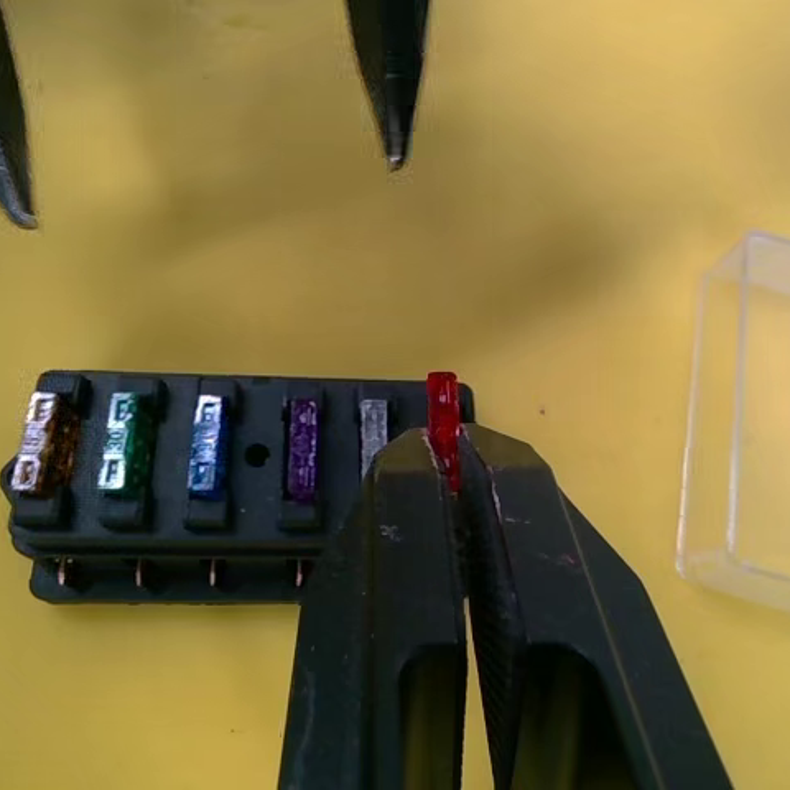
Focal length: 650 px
**Sweeping your eyes right to left across the picture, which one do you see second, the red fuse at <443, 394> or the green fuse at <129, 427>?
[a] the red fuse
[b] the green fuse**
b

**Which half, top or bottom, does the green fuse at <129, 427> occupy after the frame is given a three-quarter turn anticlockwise?
[a] top
[b] bottom**
a

